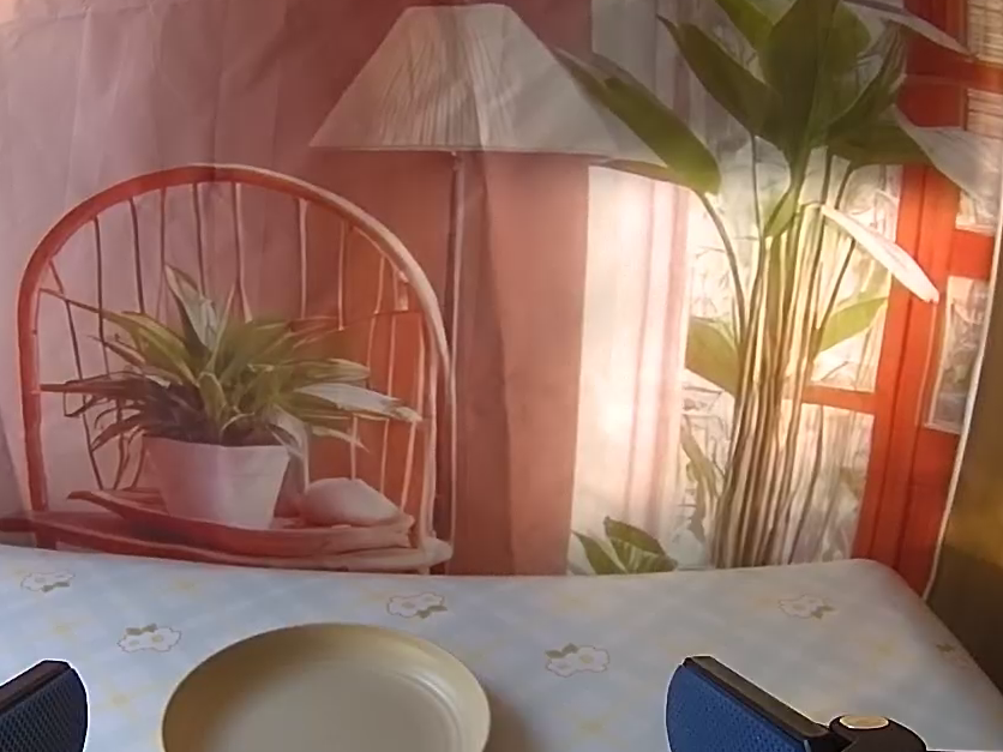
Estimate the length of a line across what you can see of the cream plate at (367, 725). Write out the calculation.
True span ≈ 19.7 cm
Edges: (162, 719), (488, 731)
Span in the image = √((488 − 162)² + (731 − 719)²) = 326 px
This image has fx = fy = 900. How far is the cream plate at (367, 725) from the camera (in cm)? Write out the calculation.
Depth = focal length × true span ÷ span in the image = 900 × 19.7 ÷ 326 = 54.4 cm
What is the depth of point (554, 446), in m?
0.794
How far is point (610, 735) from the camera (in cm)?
52.8
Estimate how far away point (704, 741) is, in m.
0.116
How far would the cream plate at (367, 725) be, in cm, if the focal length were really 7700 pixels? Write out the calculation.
Depth = focal length × true span ÷ span in the image = 7700 × 19.7 ÷ 326 = 465.3 cm
